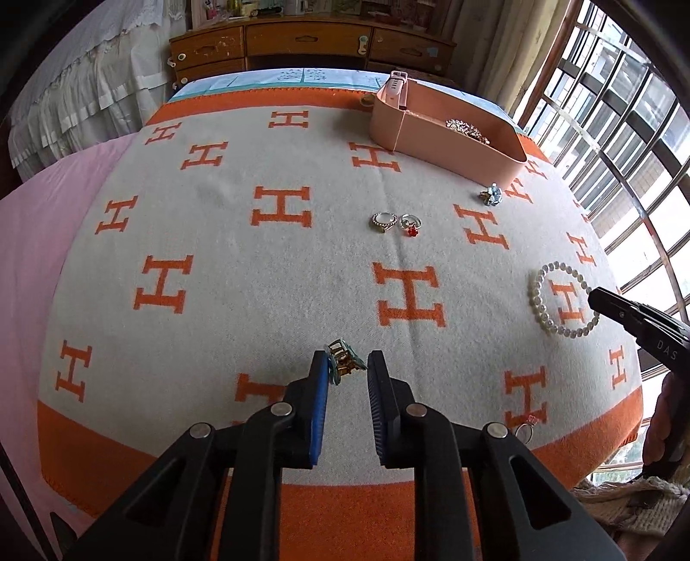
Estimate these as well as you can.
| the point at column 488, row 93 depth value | 21.9 inches |
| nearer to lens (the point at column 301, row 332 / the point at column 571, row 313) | The point at column 301, row 332 |
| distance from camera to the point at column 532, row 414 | 5.6 inches |
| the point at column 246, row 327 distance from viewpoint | 6.0 inches |
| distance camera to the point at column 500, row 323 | 6.7 inches |
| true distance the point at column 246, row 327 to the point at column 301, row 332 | 1.3 inches |
